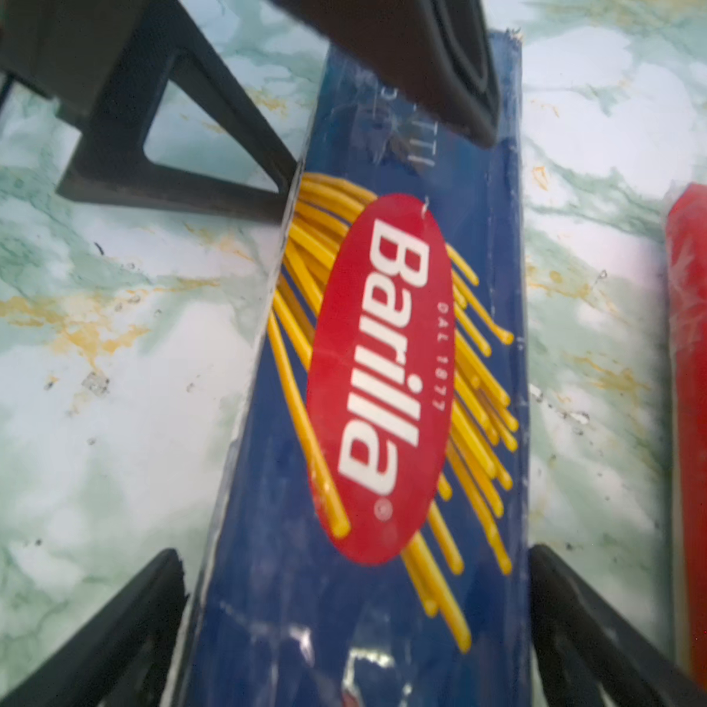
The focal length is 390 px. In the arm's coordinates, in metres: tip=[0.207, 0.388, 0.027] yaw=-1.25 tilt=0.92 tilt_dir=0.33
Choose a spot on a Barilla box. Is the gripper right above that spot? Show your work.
Barilla box: at (369, 582)
Going straight down, the gripper lands at: (347, 569)
Offset right in the picture ~ 0.005 m
Offset up in the picture ~ -0.001 m
Picture right, in the arm's axes = (cos(yaw), sin(yaw)) = (cos(-1.25), sin(-1.25)) = (0.315, -0.949)
Picture up, in the arm's axes = (-sin(yaw), cos(yaw)) = (0.949, 0.315)
Move = offset right * picture right + offset up * picture up = 0.005 * (0.315, -0.949) + (-0.001) * (0.949, 0.315) = (0.001, -0.005) m
Goal = tip + move = (0.207, 0.388) + (0.001, -0.005) = (0.208, 0.383) m
Distance to move = sqrt(0.001**2 + (-0.005)**2) = 0.005 m
Lined up (within 0.02 m)? 0.005 < 0.02, so yes
